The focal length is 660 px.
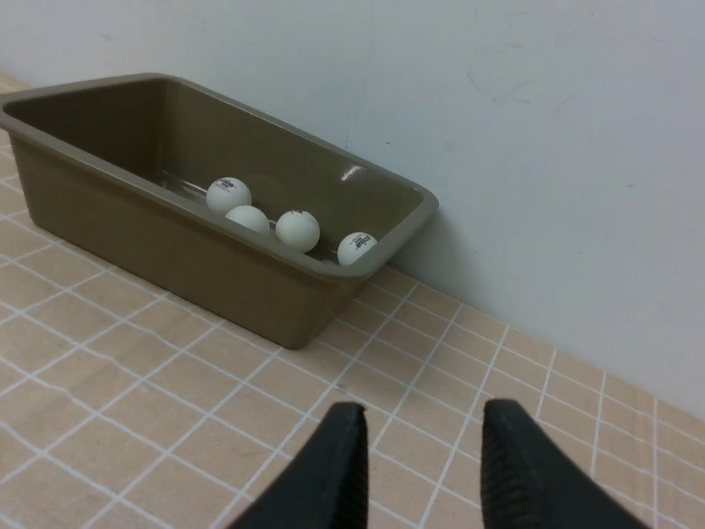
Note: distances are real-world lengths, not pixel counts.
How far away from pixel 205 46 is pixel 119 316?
31.6cm

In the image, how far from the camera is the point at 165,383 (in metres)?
0.432

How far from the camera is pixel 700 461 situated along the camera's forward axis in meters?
0.515

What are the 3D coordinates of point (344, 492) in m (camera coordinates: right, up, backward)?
(-0.001, -0.030, -0.087)

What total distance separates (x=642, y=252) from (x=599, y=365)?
0.117 metres

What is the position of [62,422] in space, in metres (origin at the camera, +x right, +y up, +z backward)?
(-0.160, -0.088, -0.383)

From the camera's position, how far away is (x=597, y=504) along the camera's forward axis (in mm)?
79

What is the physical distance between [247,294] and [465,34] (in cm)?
28.1

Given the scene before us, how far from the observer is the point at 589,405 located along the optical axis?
0.541 metres

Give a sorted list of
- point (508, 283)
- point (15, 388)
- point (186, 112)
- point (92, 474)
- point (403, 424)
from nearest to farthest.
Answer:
1. point (92, 474)
2. point (15, 388)
3. point (403, 424)
4. point (508, 283)
5. point (186, 112)

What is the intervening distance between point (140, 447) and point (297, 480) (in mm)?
321

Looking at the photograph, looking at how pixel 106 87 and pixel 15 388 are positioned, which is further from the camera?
pixel 106 87

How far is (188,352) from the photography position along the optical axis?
1.514 ft

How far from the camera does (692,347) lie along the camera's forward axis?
55.4 centimetres

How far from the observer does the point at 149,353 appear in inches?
17.77

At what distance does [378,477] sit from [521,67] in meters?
0.344

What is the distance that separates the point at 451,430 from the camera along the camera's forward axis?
46.5 centimetres

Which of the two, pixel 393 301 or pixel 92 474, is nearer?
pixel 92 474

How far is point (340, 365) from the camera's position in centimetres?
49.6

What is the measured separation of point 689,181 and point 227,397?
15.19 inches

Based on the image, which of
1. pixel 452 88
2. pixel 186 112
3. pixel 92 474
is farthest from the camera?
pixel 186 112

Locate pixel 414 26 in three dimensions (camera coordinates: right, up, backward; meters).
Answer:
(0.053, 0.202, -0.569)

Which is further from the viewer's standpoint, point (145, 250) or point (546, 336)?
point (546, 336)
